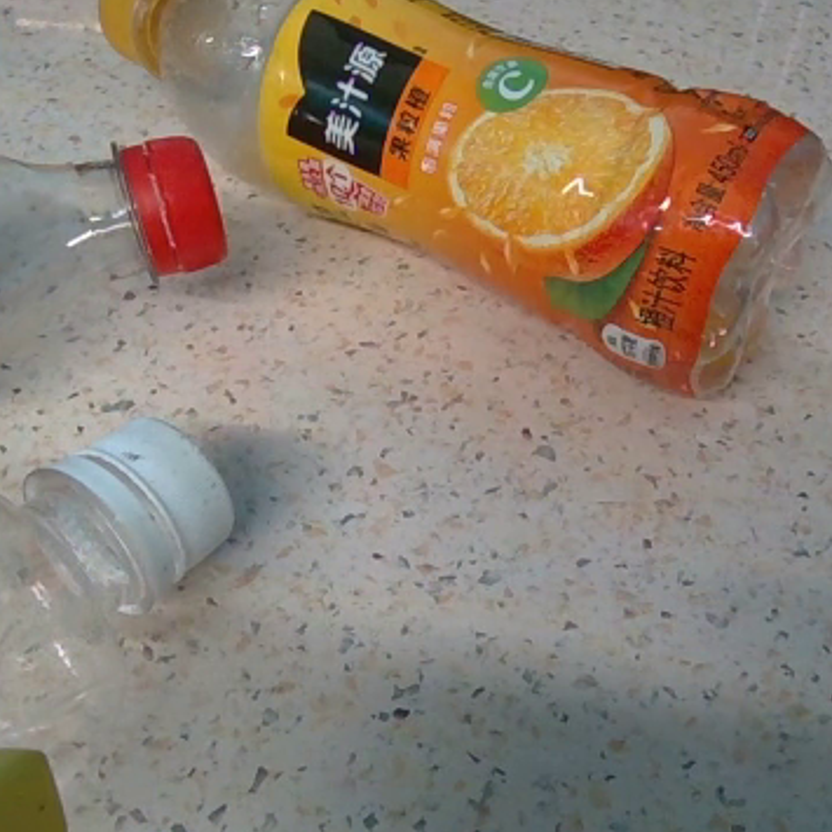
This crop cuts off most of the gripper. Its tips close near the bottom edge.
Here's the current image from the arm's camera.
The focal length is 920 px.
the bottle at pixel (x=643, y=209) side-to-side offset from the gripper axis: 2.7 cm right
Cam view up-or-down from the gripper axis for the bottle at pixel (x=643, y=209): Up
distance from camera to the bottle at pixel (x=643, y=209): 18.1 cm
